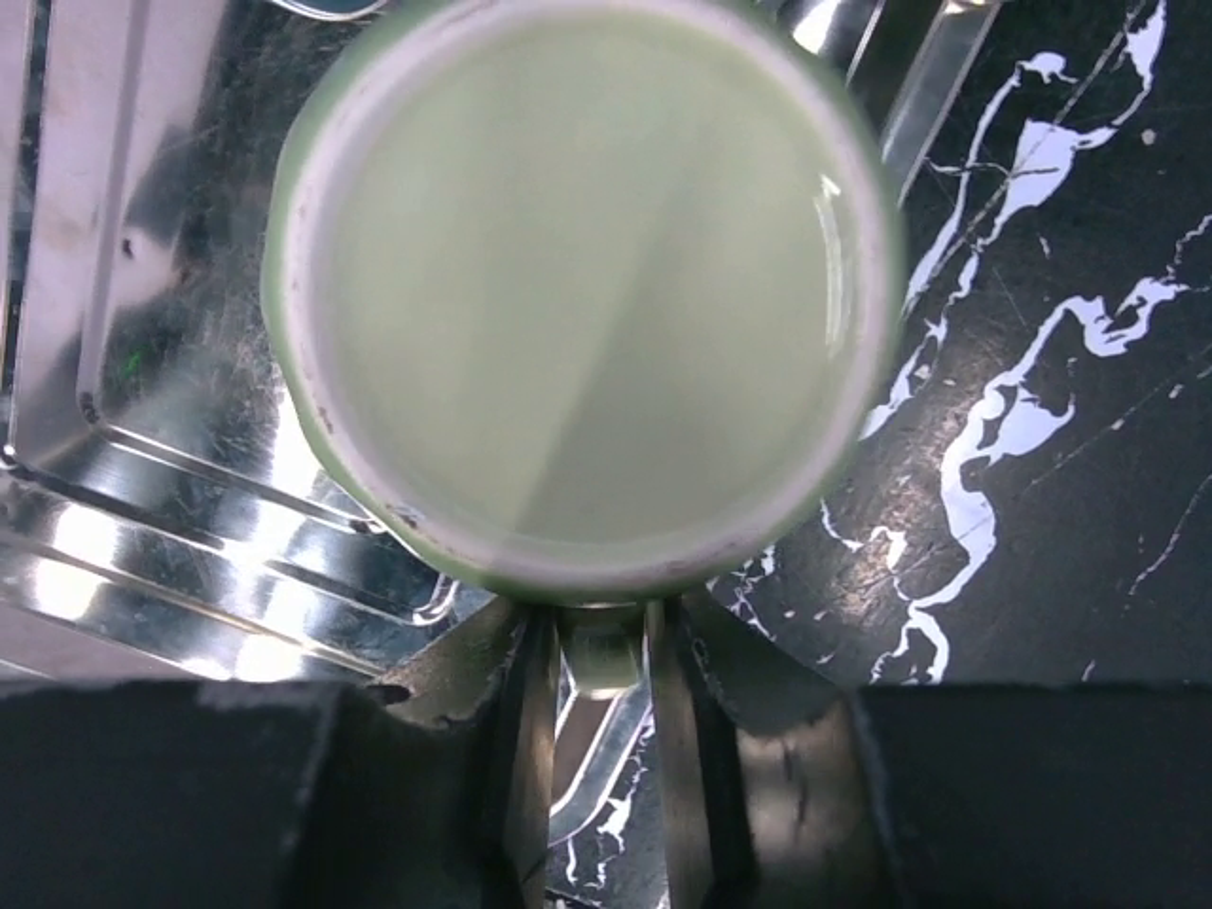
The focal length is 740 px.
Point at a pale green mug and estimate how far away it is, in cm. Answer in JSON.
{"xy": [582, 279], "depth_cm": 8.7}
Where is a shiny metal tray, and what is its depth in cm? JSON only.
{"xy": [178, 538], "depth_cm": 20.8}
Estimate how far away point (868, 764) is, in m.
0.042
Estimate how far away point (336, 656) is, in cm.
21.7
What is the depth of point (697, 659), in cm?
8.8
